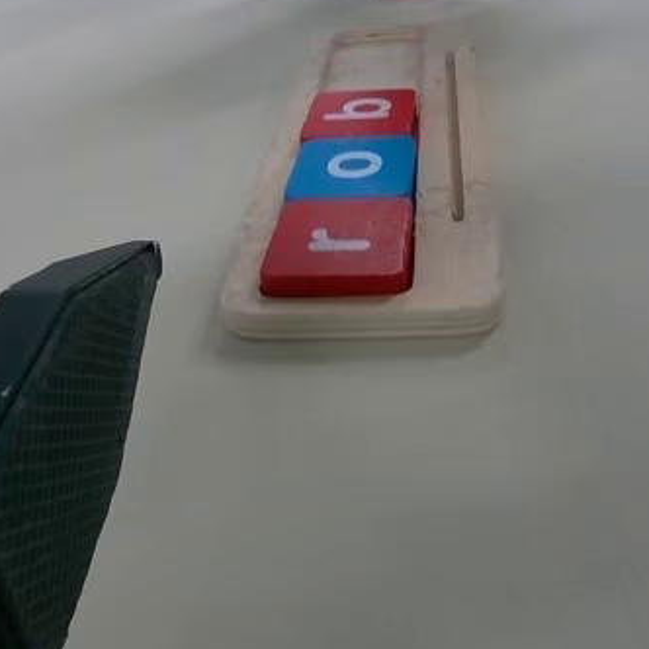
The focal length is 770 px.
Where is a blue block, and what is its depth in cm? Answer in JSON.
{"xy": [372, 167], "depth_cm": 19.9}
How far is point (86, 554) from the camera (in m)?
0.076
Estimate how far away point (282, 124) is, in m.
0.237
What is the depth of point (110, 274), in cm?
8.5
